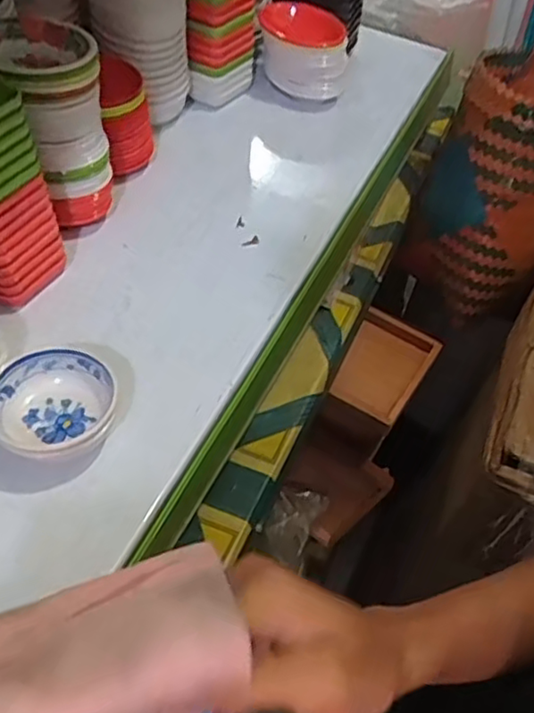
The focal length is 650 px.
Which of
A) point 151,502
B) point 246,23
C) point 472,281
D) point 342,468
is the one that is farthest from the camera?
point 342,468

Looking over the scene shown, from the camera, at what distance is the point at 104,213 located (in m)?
0.640

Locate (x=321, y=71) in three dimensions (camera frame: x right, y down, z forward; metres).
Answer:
(0.061, -0.308, 0.750)

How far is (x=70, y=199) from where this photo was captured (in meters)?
0.603

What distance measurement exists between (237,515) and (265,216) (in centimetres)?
29.5

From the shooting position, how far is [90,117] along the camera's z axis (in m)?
0.570

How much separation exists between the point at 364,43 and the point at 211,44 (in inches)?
8.60

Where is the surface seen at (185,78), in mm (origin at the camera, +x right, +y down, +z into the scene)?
(-83, -284, 717)

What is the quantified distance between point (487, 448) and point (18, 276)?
0.459m

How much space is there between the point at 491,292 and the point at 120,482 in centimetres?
58.0

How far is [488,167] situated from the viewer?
0.765 m

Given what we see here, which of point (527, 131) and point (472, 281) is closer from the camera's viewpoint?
point (527, 131)

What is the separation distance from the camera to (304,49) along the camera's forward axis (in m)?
0.730

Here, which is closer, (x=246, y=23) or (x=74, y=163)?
(x=74, y=163)

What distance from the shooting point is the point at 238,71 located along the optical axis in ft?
2.462

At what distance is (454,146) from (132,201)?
388mm

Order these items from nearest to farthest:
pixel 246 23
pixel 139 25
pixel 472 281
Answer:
pixel 139 25 < pixel 246 23 < pixel 472 281

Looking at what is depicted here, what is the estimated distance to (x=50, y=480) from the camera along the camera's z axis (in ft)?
1.500

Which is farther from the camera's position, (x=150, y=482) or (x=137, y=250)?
(x=137, y=250)

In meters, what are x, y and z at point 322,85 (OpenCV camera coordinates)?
(0.064, -0.298, 0.758)

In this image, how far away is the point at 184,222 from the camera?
63.7 centimetres

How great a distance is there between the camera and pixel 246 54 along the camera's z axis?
750 millimetres

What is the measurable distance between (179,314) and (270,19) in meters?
0.398
